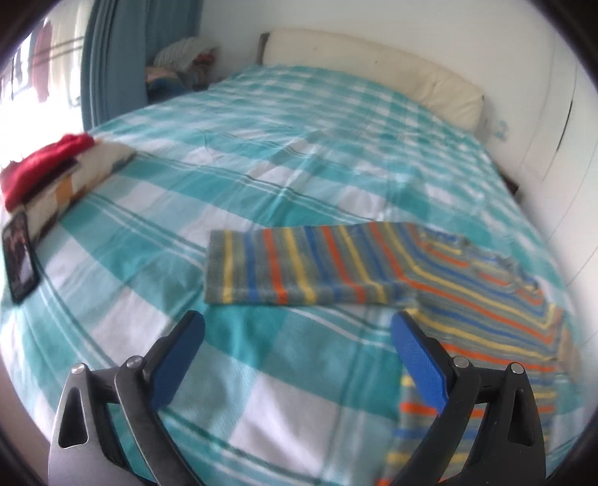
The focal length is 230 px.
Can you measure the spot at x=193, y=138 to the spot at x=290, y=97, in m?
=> approx. 0.772 m
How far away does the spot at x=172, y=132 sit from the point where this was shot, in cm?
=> approx. 51.5 cm
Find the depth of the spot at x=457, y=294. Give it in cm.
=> approx. 26.1 cm
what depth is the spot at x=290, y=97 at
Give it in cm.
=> approx. 101.7 cm
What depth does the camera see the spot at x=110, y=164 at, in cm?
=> approx. 35.0 cm
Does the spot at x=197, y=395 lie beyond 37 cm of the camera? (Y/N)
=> N
